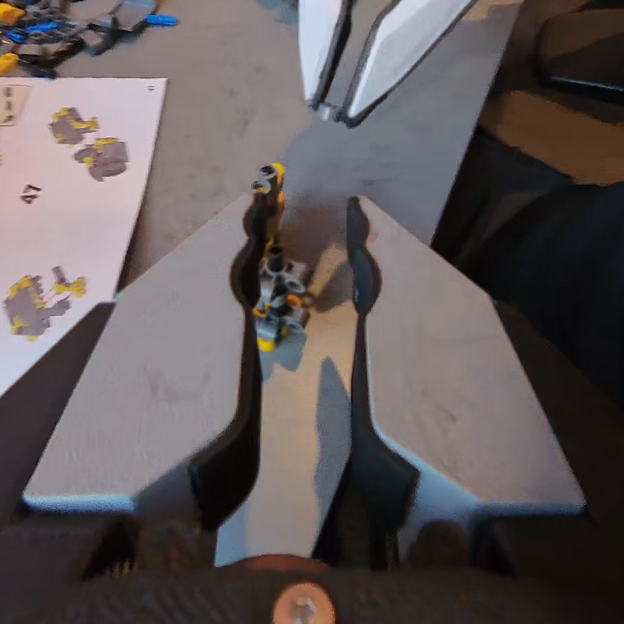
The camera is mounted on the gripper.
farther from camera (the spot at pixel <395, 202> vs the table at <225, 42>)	the table at <225, 42>
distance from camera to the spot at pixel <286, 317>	7.8 inches
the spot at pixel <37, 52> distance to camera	10.6 inches
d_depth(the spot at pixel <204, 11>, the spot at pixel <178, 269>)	7.6 inches
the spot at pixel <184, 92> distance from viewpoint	10.5 inches
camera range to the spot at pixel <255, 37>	11.3 inches
